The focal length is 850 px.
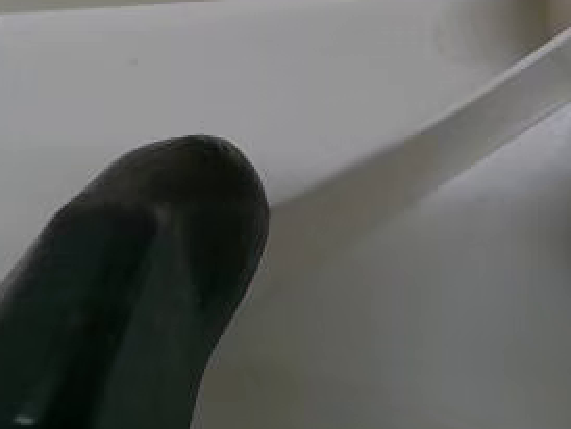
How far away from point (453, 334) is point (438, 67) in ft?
0.13

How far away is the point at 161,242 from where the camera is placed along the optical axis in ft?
0.24

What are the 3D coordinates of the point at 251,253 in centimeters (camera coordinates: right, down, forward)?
(-0.4, 0.4, 9.9)

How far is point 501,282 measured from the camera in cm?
11.7

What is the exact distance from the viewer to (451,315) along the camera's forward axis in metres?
0.12

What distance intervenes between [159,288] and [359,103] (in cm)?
6.3

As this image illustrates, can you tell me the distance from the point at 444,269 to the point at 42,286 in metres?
0.07

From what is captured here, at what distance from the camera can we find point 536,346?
0.373ft

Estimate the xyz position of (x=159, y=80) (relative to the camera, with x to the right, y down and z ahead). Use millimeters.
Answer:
(-20, -22, 140)

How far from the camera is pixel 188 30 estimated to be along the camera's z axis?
0.14m

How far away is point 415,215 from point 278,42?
0.120ft

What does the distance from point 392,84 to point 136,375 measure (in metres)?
0.07

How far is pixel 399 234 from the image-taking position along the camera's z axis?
122 mm

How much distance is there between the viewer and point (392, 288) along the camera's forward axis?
12.0 cm

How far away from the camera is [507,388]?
114mm

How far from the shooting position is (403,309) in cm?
11.9

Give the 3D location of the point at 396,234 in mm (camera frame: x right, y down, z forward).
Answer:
(16, 3, 122)
